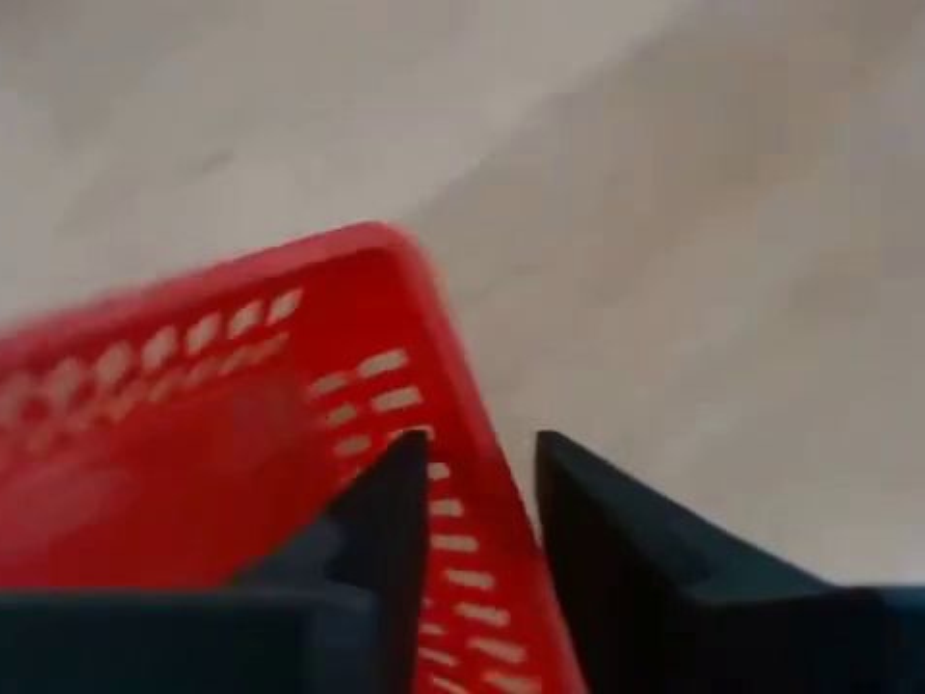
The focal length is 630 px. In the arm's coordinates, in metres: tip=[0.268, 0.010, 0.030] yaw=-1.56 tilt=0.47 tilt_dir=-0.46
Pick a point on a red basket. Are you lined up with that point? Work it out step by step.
Red basket: at (106, 450)
Going straight down, the gripper lands at: (480, 462)
Offset right in the image ≈ -0.072 m
Offset up in the image ≈ 0.001 m
Image right, in the arm's axes = (cos(yaw), sin(yaw)) = (cos(-1.56), sin(-1.56)) = (0.011, -1.000)
Image up, in the arm's axes = (-sin(yaw), cos(yaw)) = (1.000, 0.011)
Move = offset right * image right + offset up * image up = -0.072 * (0.011, -1.000) + 0.001 * (1.000, 0.011) = (0.000, 0.072) m
New position = tip + move = (0.268, 0.010) + (0.000, 0.072) = (0.268, 0.082) m
Length of the move = sqrt(0.000^2 + 0.072^2) = 0.072 m
Lined up (within 0.02 m)? 0.072 >= 0.02, so no
